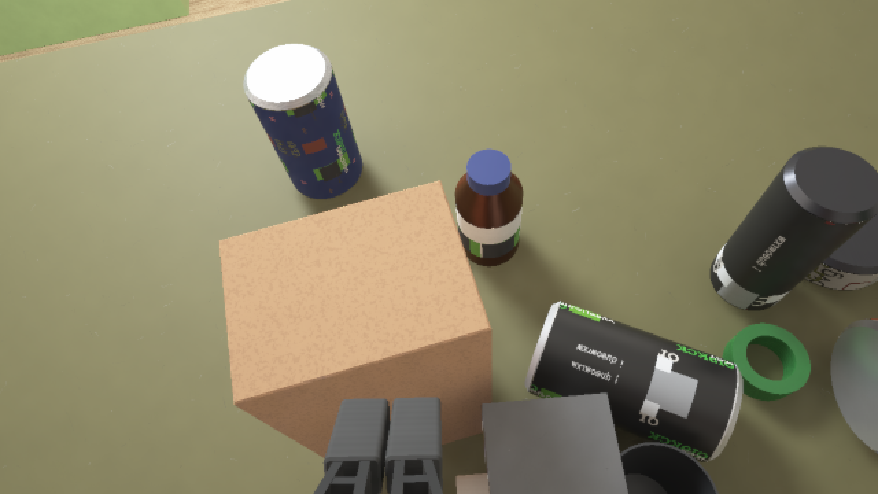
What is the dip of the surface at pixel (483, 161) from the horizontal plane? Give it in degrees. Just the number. 0
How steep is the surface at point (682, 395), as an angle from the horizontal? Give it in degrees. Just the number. 17
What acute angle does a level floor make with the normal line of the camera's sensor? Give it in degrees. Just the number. 61
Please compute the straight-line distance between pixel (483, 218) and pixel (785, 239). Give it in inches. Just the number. 7.3
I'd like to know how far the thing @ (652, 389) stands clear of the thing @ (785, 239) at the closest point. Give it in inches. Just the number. 2.4
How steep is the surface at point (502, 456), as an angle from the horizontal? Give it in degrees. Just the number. 0
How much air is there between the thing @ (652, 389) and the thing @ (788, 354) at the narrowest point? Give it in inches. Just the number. 0.5
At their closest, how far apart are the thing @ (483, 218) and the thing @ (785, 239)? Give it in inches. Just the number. 5.8
